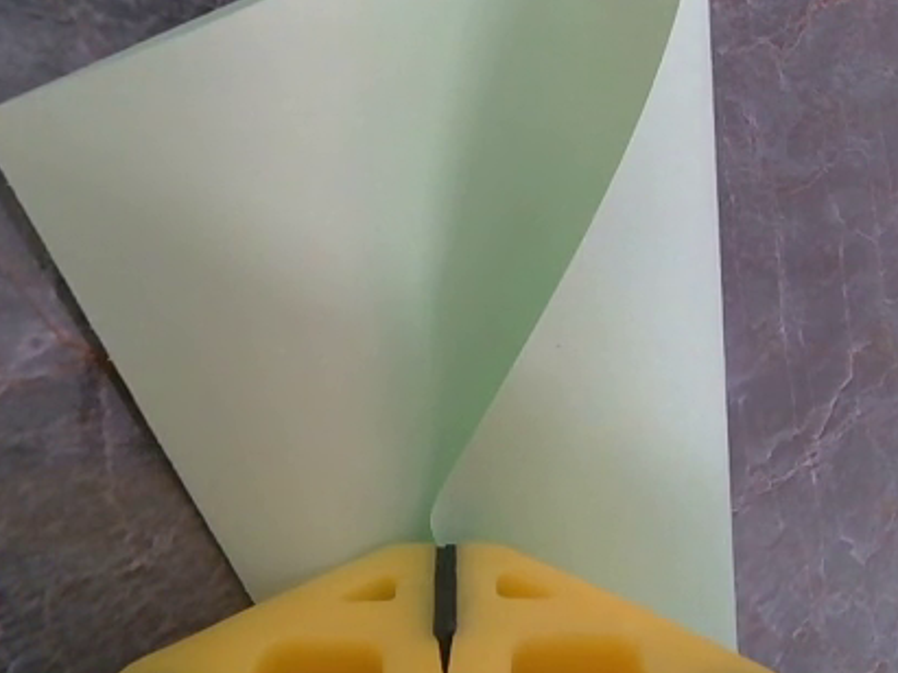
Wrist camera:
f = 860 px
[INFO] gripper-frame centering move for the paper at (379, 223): Left 7 mm and up 39 mm.
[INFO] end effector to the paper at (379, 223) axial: 11 mm.
